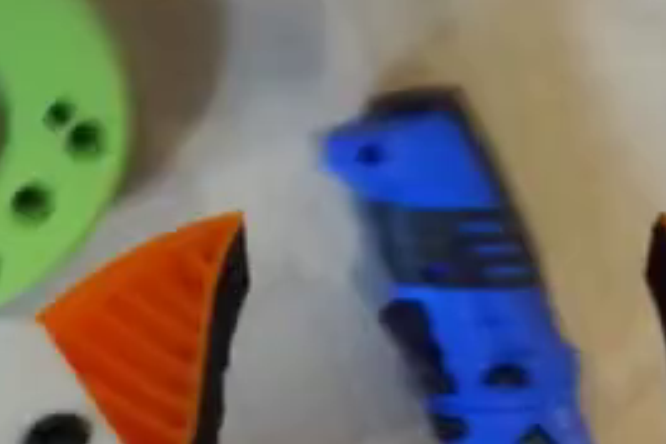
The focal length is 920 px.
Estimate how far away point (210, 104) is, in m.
0.258
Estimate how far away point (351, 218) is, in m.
0.289
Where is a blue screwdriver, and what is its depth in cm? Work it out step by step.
Position in the image: (465, 362)
Opposite edges: (426, 394), (562, 339)
Apparent span = sqrt((562 - 426)**2 + (394 - 339)**2) = 147 px
Actual span ~ 4.6 cm
Depth = focal length * actual span / apparent span = 920 * 4.6 / 147 = 28.8 cm
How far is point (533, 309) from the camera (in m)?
0.285
